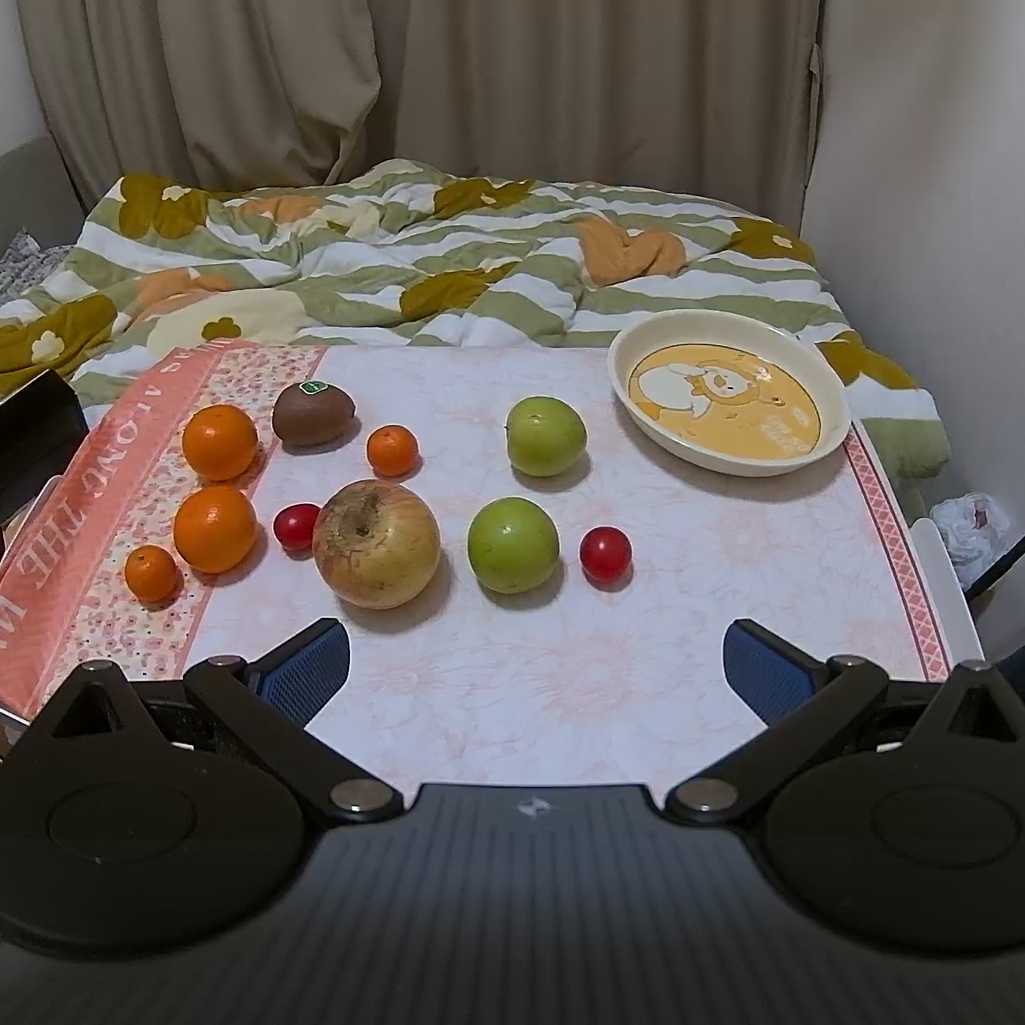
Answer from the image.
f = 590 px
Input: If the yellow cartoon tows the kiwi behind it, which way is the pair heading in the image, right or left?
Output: Right
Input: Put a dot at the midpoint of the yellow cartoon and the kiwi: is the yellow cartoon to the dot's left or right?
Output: Right
